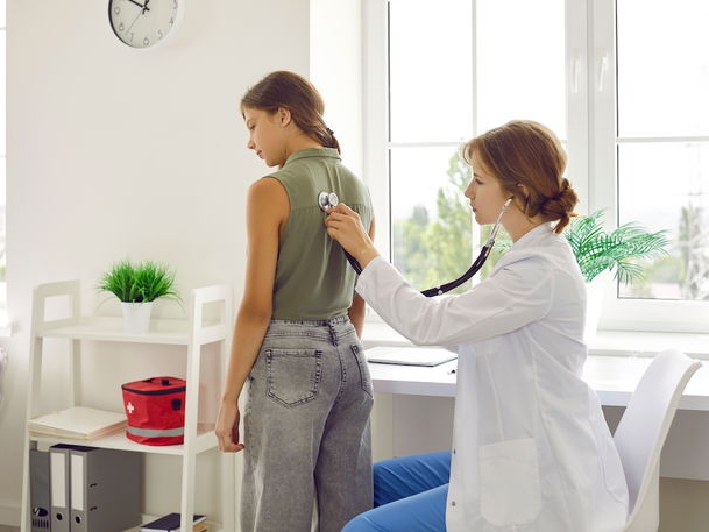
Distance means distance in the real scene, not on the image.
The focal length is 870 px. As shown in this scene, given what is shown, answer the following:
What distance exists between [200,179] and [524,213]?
58.7 inches

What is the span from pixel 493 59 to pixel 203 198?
102 centimetres

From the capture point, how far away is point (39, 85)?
2902 millimetres

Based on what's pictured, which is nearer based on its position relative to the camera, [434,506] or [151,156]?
[434,506]

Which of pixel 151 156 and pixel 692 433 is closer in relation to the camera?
pixel 692 433

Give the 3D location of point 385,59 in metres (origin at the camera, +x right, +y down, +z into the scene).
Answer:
(0.10, -0.68, 2.88)

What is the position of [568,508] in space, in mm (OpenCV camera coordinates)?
(332, 375, 1352)

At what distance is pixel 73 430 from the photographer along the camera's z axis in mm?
2549

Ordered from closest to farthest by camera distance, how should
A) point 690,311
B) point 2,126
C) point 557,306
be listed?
point 557,306 < point 690,311 < point 2,126

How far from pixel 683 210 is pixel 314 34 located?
1234 millimetres

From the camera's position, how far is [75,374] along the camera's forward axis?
286 centimetres

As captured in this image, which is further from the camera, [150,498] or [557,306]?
[150,498]

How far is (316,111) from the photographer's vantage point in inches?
68.1

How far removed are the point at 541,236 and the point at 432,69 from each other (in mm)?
1543

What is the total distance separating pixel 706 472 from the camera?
205 cm

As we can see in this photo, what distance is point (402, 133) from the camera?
289cm

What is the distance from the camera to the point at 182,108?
8.95 feet

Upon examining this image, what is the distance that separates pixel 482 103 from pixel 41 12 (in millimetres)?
1492

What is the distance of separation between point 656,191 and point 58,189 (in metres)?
1.92

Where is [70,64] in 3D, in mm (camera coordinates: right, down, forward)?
(-936, -664, 2861)

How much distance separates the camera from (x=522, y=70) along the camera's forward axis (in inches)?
109

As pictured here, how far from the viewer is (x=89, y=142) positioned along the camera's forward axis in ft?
9.36

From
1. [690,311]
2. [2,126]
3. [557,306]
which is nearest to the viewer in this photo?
[557,306]
